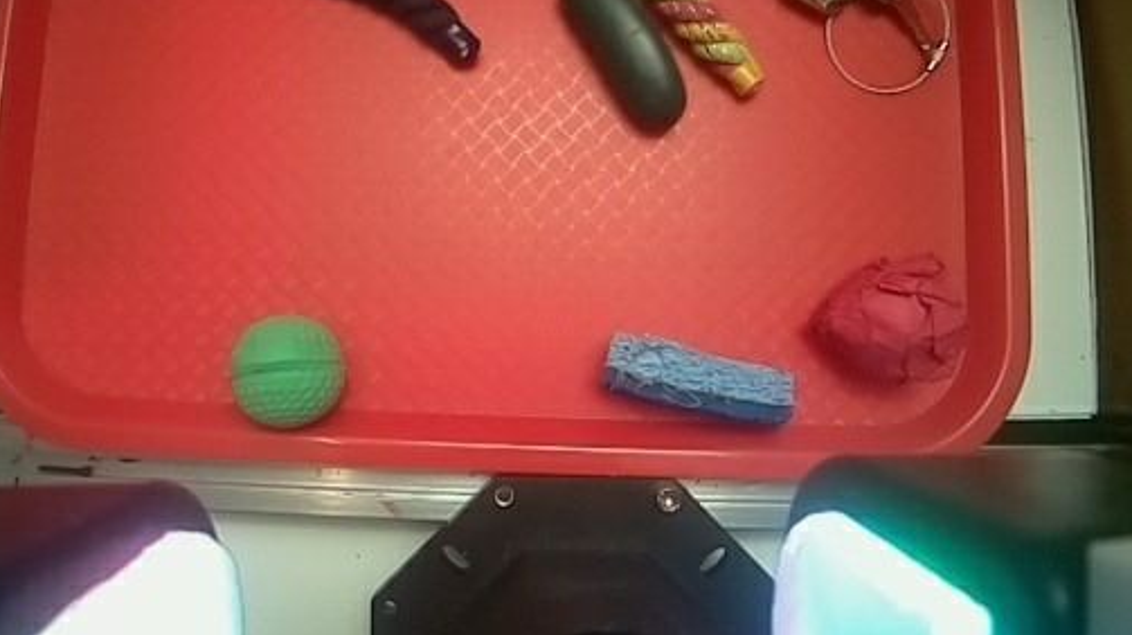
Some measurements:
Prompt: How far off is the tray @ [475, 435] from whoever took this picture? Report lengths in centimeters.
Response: 26.6 centimeters

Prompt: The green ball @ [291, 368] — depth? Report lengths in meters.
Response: 0.251 meters

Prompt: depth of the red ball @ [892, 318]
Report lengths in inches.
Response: 10.0 inches

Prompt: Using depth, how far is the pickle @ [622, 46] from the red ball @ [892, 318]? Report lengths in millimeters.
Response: 137 millimeters

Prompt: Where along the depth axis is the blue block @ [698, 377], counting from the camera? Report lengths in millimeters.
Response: 257 millimeters

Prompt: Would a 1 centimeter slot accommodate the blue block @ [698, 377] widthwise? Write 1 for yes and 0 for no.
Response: 0

